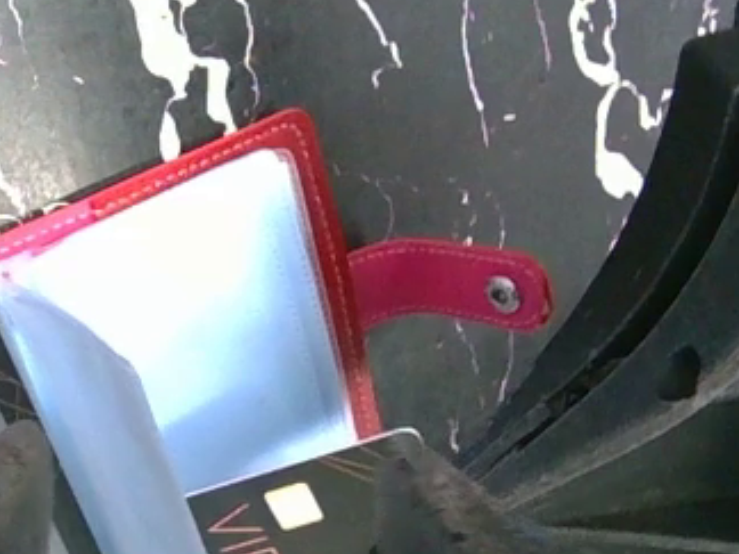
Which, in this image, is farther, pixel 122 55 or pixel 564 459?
pixel 122 55

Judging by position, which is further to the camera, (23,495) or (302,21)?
(302,21)

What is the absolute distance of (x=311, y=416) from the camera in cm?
24.1

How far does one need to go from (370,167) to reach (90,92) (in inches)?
3.11

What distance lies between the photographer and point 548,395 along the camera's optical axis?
0.183 metres

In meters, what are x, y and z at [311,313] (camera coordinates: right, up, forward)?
(-0.014, -0.009, 0.236)

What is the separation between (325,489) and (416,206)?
10.1 centimetres

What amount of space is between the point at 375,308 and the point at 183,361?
59mm

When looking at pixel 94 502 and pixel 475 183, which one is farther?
pixel 475 183

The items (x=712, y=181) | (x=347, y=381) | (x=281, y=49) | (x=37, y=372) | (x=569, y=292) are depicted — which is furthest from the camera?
(x=569, y=292)

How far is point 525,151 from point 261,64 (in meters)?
0.094

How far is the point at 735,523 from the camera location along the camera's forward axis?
18.0 cm

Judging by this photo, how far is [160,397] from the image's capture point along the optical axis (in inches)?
8.35

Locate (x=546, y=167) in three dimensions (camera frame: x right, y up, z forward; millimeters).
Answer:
(49, 31, 295)

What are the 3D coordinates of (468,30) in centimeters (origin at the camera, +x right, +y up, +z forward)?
(2.4, 6.3, 26.4)

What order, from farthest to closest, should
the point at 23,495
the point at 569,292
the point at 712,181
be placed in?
the point at 569,292 → the point at 712,181 → the point at 23,495

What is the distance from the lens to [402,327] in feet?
0.890

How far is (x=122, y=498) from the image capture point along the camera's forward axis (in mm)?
186

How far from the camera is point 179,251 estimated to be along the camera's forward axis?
0.208 m

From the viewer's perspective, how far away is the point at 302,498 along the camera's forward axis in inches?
7.27

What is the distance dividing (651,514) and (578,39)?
0.506 ft

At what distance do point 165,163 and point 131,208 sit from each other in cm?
1.4

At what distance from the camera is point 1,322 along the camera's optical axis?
187mm
